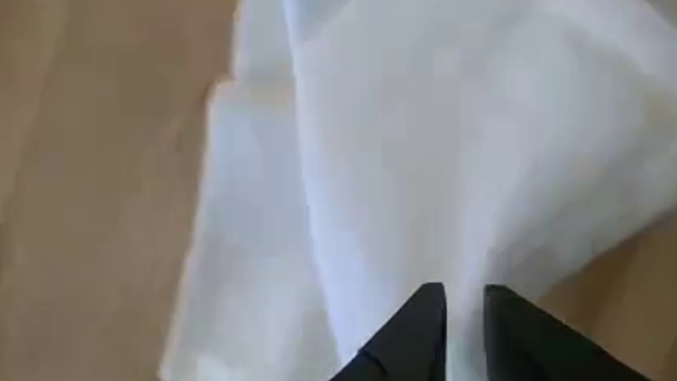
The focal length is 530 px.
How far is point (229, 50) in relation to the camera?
194 mm

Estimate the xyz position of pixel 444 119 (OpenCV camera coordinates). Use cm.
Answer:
(3.6, -2.4, 18.0)

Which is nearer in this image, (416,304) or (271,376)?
(416,304)

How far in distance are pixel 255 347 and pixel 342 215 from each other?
0.201ft

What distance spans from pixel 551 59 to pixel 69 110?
0.548ft

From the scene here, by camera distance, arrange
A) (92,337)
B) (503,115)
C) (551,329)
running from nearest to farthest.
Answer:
(551,329)
(503,115)
(92,337)

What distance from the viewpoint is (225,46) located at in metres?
0.194

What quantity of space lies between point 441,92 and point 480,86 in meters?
0.014

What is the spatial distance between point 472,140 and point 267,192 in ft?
0.246

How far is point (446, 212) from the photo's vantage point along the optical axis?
0.174 meters

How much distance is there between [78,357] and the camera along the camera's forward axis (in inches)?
8.12

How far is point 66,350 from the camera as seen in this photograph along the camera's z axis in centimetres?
20.6

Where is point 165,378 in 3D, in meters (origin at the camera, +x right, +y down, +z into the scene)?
(-0.064, 0.070, 0.204)

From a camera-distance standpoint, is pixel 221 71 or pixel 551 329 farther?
pixel 221 71

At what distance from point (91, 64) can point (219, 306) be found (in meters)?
0.095

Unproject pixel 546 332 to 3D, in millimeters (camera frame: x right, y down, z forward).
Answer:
(31, 21, 75)

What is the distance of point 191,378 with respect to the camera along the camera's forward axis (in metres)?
0.203

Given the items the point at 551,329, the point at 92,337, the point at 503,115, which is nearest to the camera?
the point at 551,329

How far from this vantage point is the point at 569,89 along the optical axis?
0.170 meters

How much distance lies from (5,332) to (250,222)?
3.88 inches

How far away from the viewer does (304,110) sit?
190 mm

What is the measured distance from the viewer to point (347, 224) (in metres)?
0.183
